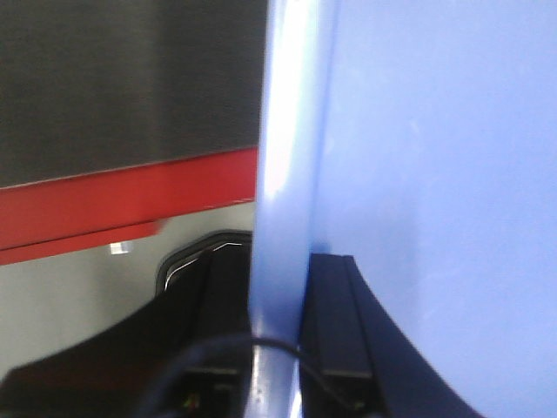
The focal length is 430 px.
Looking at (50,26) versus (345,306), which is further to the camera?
(50,26)

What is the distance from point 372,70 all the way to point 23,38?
21.0cm

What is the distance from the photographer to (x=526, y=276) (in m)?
0.162

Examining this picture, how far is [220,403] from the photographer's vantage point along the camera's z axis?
0.076 meters

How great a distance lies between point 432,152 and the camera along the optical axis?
143 mm

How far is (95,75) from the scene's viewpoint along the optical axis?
10.01 inches

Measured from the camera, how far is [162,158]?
0.268 m

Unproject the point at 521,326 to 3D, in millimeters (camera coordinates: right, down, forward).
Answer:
(98, 53, 168)

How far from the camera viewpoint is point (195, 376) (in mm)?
73

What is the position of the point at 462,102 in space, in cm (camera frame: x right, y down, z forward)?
(6.3, -2.8, 14.0)

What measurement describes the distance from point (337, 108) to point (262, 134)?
42 millimetres

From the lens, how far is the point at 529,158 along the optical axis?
0.150 metres

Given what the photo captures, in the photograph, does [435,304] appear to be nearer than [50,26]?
Yes

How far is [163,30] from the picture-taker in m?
0.263

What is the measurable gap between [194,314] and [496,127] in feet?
0.381

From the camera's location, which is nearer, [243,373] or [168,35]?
[243,373]

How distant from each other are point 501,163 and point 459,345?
0.234ft

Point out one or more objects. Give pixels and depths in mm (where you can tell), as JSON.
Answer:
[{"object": "red band", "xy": [123, 204]}, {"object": "dark grey panel", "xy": [130, 78], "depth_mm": 258}]
